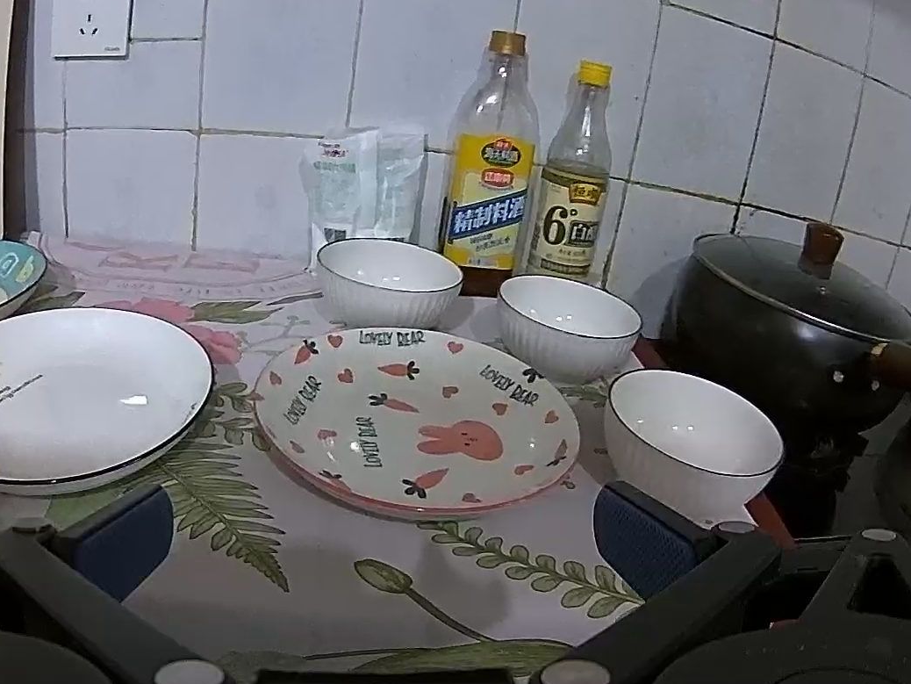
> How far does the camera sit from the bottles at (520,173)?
59.9 centimeters
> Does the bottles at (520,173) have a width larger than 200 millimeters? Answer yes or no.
No
